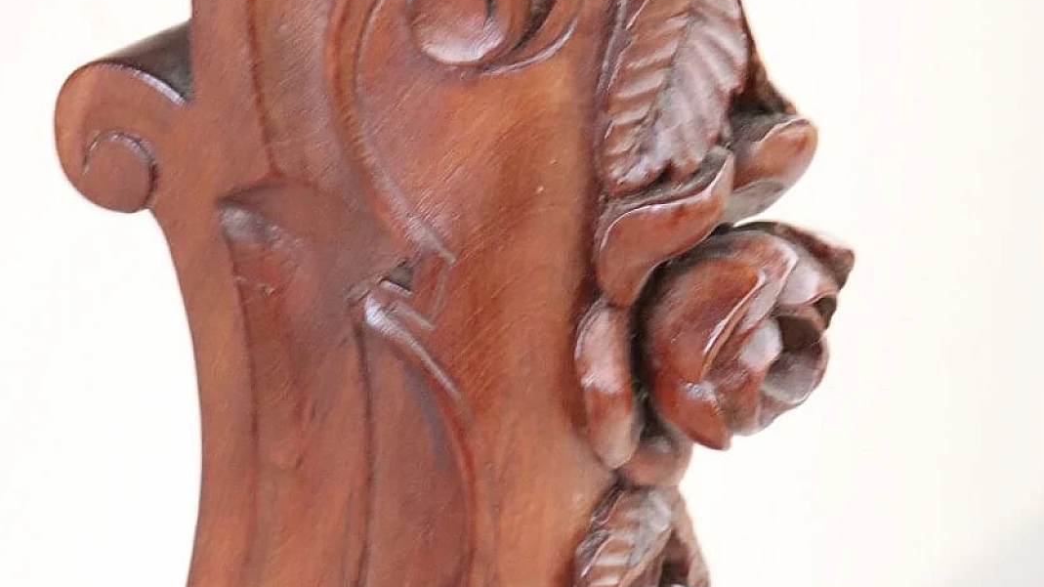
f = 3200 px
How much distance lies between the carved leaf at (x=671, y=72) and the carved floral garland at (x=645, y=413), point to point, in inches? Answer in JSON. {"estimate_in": 3.2}
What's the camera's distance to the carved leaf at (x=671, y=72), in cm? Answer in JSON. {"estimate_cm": 63.9}
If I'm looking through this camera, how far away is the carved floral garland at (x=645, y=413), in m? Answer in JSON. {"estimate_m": 0.685}
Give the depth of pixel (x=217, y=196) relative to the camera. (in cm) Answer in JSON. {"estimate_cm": 65.8}
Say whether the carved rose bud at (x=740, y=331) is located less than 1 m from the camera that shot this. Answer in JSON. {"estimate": true}
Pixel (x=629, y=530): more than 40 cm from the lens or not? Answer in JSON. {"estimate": true}
